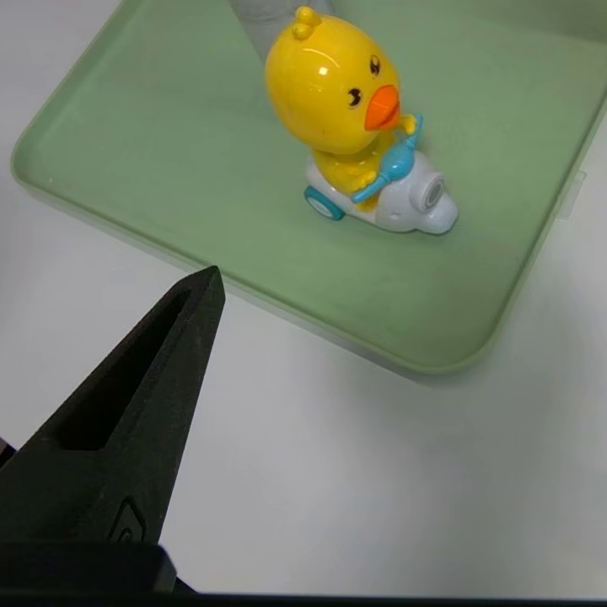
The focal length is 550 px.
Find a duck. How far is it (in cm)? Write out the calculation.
Pixel: (331, 72)
Edges: (288, 131), (387, 54)
Apparent size = √((387 - 288)² + (131 - 54)²) = 125 px
Physical size ≈ 5.3 cm
Distance = focal length × physical size / apparent size = 550 × 5.3 / 125 = 23.3 cm
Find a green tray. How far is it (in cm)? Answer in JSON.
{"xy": [155, 146], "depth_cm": 37.9}
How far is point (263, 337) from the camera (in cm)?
30.8
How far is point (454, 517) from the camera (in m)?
0.251
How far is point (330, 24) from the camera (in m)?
0.217
